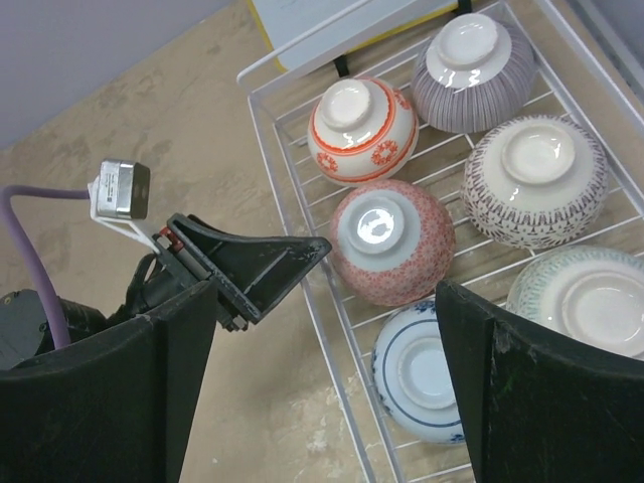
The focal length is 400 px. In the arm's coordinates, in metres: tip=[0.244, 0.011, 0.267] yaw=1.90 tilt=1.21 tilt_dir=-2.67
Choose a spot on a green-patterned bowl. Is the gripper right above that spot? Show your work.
Green-patterned bowl: at (584, 303)
Going straight down, the gripper lands at: (408, 326)
Gap right in the picture ≈ 0.116 m
Gap up in the picture ≈ 0.008 m
Picture right, in the arm's axes = (cos(yaw), sin(yaw)) = (cos(1.90), sin(1.90)) = (-0.323, 0.946)
Picture up, in the arm's axes = (-sin(yaw), cos(yaw)) = (-0.946, -0.323)
Move = gap right * picture right + gap up * picture up = 0.116 * (-0.323, 0.946) + 0.008 * (-0.946, -0.323) = (-0.045, 0.107) m
New position = tip + move = (0.244, 0.011) + (-0.045, 0.107) = (0.199, 0.118) m
Length of the move = sqrt((-0.045)^2 + 0.107^2) = 0.116 m
Lined up (within 0.02 m)? 0.116 >= 0.02, so no
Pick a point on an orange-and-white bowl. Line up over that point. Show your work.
Orange-and-white bowl: at (347, 125)
Going straight down, the gripper lands at: (408, 326)
Gap right in the picture ≈ -0.038 m
Gap up in the picture ≈ 0.173 m
Picture right, in the arm's axes = (cos(yaw), sin(yaw)) = (cos(1.90), sin(1.90)) = (-0.323, 0.946)
Picture up, in the arm's axes = (-sin(yaw), cos(yaw)) = (-0.946, -0.323)
Move = gap right * picture right + gap up * picture up = -0.038 * (-0.323, 0.946) + 0.173 * (-0.946, -0.323) = (-0.151, -0.092) m
New position = tip + move = (0.244, 0.011) + (-0.151, -0.092) = (0.093, -0.081) m
Length of the move = sqrt((-0.151)^2 + (-0.092)^2) = 0.177 m
Already lined up (within 0.02 m)? 0.177 >= 0.02, so no
